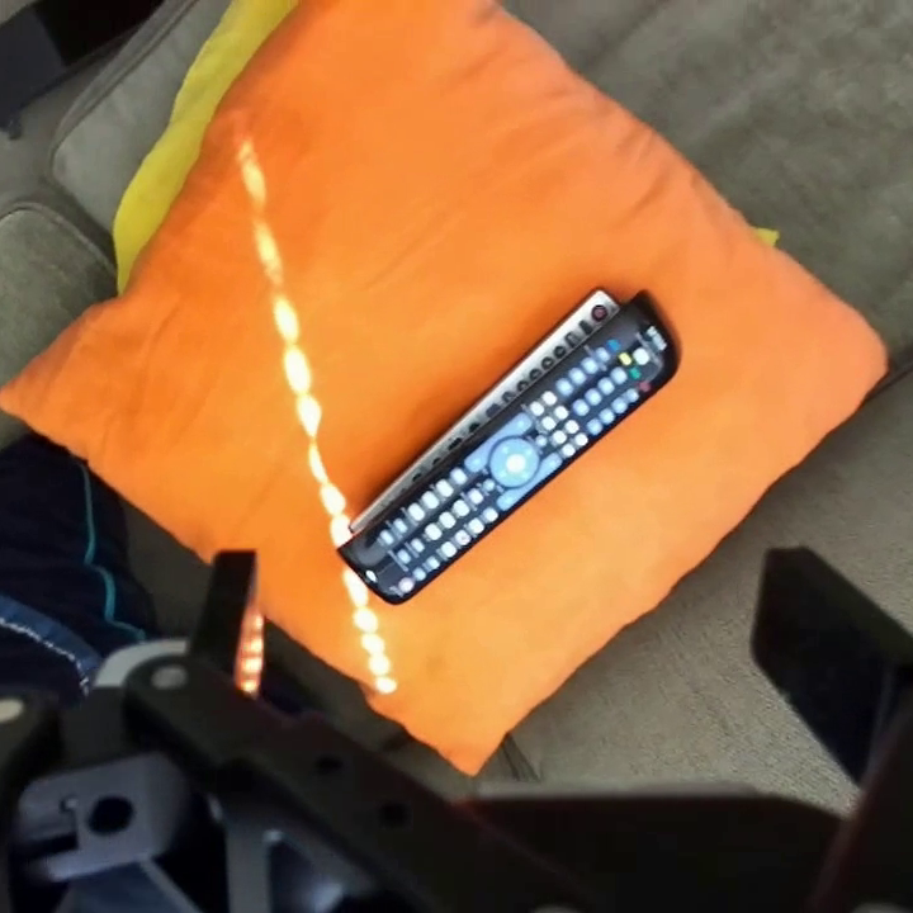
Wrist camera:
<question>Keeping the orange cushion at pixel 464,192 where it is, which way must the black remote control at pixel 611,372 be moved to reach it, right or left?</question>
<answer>left</answer>
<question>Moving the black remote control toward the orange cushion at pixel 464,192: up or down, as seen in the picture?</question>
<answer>up</answer>
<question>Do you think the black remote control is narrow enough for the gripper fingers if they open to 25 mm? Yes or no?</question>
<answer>no</answer>
